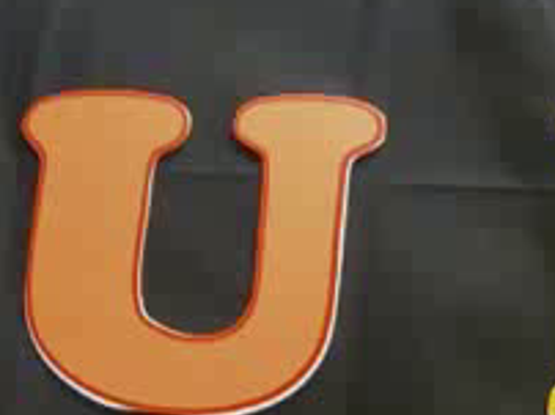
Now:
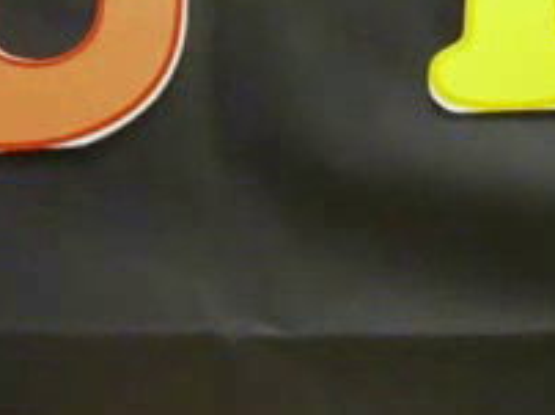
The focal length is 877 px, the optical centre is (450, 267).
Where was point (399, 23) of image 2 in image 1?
[526, 347]
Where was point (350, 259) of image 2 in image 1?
out of view
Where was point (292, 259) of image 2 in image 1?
out of view
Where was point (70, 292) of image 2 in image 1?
out of view
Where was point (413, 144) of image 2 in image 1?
out of view
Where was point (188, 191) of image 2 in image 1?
out of view
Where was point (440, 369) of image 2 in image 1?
out of view
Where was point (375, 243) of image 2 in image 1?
out of view
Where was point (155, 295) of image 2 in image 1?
out of view
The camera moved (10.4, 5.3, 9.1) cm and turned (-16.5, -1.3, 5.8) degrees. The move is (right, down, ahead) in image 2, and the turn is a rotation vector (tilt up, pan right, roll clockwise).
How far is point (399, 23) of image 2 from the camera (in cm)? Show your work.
Match in image 1: (526, 347)
Lens distortion: too large to triangulate
Depth by eye ≈ 56.0 cm
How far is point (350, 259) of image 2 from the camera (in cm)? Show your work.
Match in image 1: out of view, so can't triangulate
Depth by eye ≈ 59.9 cm
